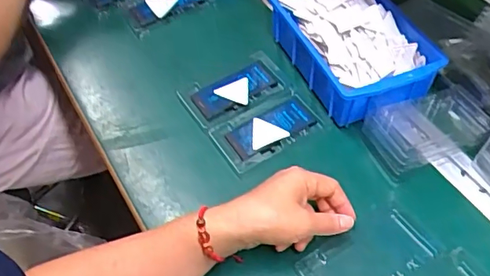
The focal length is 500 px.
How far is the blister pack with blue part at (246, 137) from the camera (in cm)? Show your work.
Edge pixels: (222, 153), (306, 105)
Actual size ≈ 11.2 cm
Size in the image = sqrt((306 - 222)^2 + (153 - 105)^2) = 97 px
Distance = focal length * actual size / size in the image = 500 * 11.2 / 97 = 57.7 cm
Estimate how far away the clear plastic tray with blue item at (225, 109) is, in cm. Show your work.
Edge pixels: (188, 113), (280, 69)
Actual size ≈ 12.5 cm
Size in the image = sqrt((280 - 188)^2 + (113 - 69)^2) = 102 px
Distance = focal length * actual size / size in the image = 500 * 12.5 / 102 = 61.3 cm
